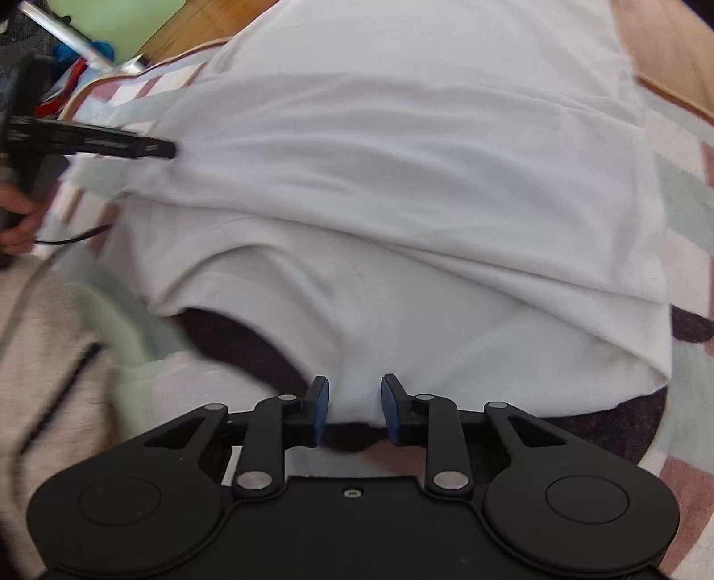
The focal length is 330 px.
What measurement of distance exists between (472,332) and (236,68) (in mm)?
429

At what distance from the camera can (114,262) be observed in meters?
0.328

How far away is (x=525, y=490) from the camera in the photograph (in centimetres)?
5.0

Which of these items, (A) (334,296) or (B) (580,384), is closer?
(B) (580,384)

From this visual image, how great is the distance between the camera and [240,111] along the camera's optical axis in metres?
0.272

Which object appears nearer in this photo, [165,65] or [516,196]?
[516,196]

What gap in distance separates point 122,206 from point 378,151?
35.7cm

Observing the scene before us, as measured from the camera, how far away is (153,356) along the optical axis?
0.261 m

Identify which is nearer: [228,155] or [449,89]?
[449,89]

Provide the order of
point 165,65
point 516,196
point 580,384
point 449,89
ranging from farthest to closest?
point 165,65 > point 449,89 > point 516,196 > point 580,384

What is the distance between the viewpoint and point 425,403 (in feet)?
0.326

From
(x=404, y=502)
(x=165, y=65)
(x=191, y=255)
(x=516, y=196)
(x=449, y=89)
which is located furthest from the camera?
(x=165, y=65)

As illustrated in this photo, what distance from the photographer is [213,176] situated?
256 millimetres

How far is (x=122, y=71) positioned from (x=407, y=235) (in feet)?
2.692

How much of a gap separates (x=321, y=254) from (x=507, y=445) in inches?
6.35

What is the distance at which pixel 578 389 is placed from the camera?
0.454 ft

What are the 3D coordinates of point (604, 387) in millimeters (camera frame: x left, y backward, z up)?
(-134, -132, -41)

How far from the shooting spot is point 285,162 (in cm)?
23.3

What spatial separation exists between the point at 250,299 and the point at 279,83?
21.7cm

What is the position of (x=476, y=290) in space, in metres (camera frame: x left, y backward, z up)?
(-0.069, -0.169, 0.011)

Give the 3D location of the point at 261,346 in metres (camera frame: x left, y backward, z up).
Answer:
(0.057, -0.215, -0.024)

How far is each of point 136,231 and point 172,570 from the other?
0.362m

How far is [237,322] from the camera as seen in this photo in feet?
0.741
